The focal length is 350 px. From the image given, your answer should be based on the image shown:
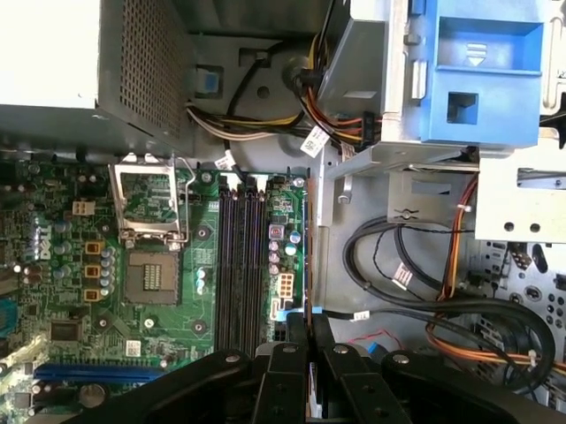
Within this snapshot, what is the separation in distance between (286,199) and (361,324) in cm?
12.3

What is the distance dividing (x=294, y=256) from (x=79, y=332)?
0.590 feet

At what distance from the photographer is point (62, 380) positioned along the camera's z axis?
0.27 metres

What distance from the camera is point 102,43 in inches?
5.07

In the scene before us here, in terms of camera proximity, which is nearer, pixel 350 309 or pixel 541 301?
pixel 541 301

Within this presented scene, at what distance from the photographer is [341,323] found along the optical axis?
293 millimetres

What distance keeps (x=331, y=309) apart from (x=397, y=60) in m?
0.22

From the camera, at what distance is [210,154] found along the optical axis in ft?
0.92

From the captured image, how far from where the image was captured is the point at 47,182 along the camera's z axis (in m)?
0.27

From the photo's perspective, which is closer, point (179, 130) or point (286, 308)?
point (179, 130)

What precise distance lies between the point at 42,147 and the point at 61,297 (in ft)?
0.38

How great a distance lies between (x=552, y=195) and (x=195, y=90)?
0.24 m

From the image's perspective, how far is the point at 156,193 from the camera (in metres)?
0.27

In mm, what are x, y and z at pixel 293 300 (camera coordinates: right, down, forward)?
(7, 66, 271)

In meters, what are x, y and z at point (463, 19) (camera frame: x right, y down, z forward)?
(0.061, -0.067, 0.118)

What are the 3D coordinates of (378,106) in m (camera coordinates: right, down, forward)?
(0.065, -0.075, 0.239)

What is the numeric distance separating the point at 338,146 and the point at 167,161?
125 mm

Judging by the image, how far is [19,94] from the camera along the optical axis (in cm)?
12.6

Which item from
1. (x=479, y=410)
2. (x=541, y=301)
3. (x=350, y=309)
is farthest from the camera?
(x=350, y=309)

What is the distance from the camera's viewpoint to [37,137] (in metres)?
0.20

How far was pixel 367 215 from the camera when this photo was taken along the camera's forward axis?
0.952ft

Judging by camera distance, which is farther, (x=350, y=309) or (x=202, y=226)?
(x=350, y=309)

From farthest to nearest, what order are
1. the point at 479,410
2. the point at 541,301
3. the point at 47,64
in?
the point at 541,301
the point at 47,64
the point at 479,410
